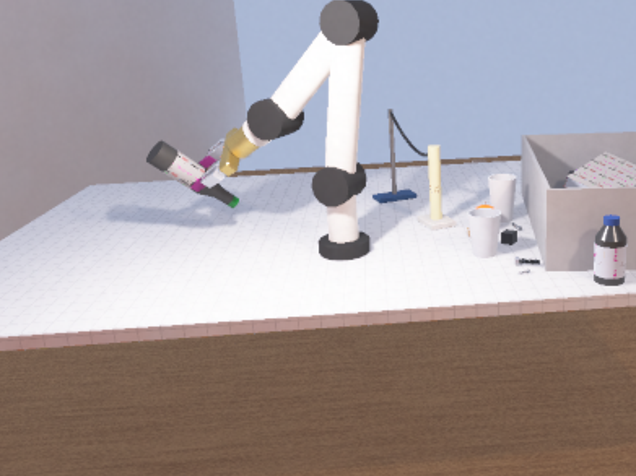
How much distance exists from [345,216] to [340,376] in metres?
1.201

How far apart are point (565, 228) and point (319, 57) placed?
599 mm

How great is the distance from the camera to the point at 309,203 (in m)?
1.932

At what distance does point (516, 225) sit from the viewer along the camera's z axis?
155.8 centimetres

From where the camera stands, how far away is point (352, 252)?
145.6 centimetres

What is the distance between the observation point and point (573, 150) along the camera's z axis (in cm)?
177.2

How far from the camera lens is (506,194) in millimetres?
1584

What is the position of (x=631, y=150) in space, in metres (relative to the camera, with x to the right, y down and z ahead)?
(0.864, -0.242, 1.738)

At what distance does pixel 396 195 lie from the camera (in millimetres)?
1883

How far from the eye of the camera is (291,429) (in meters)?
2.233

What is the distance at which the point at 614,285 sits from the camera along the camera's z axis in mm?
1197

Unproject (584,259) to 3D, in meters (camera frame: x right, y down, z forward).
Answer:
(0.529, 0.042, 1.272)

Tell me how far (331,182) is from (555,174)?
746 mm

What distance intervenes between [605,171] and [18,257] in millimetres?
1421

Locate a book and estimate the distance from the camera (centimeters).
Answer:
(609,174), 156.5 centimeters

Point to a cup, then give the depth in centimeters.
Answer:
[483,231], 137.3 centimeters

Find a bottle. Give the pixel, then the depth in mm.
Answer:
[186,171], 1598 mm
